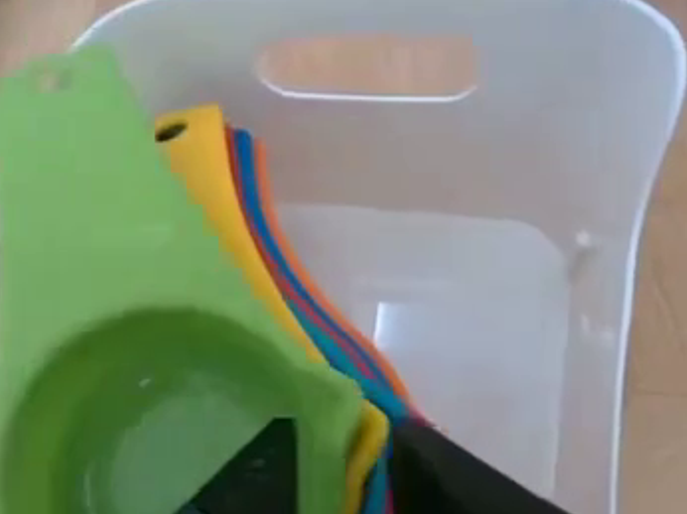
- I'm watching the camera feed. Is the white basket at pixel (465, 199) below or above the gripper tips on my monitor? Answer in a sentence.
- The white basket at pixel (465, 199) appears above the gripper tips in the image.
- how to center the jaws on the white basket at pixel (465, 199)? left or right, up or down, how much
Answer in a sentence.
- The lateral and vertical move bringing the gripper in line with the white basket is 4.4 cm right and 3.1 cm up.
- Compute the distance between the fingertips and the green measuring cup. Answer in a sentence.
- Measured at the fingertips, my distance to the green measuring cup is 4.2 cm.
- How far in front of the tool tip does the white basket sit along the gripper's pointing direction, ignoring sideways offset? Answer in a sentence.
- The approach depth from the fingertips to the white basket is about 10.2 cm.
